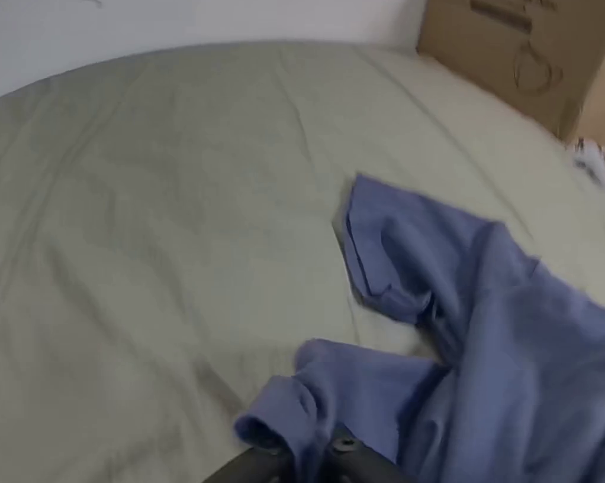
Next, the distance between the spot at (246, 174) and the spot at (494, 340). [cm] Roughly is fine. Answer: Approximately 25 cm.
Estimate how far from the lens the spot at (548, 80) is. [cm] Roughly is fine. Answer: It's about 58 cm away.
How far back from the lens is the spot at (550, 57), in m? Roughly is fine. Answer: Close to 0.56 m.
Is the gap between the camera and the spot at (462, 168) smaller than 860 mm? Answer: Yes.
